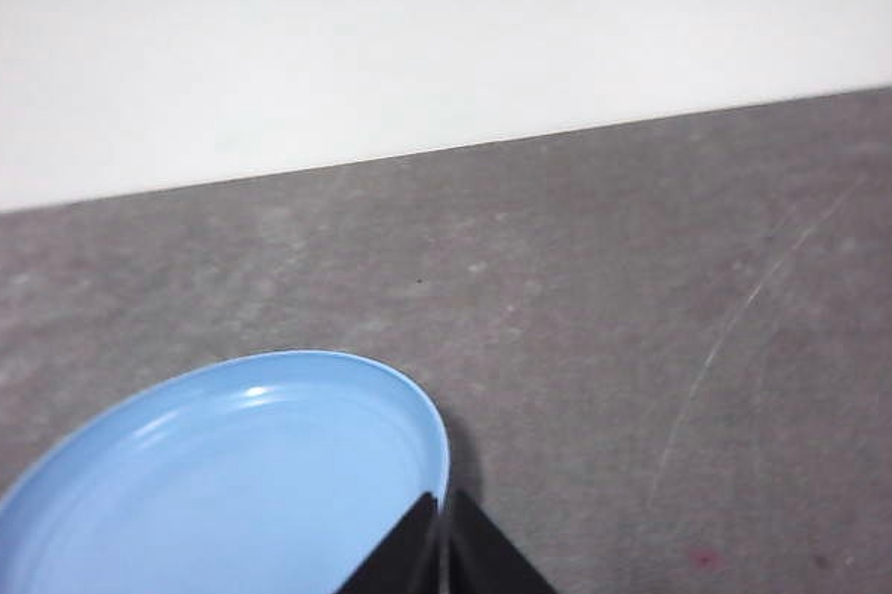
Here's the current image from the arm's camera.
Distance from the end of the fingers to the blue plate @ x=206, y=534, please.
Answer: 7.8 in
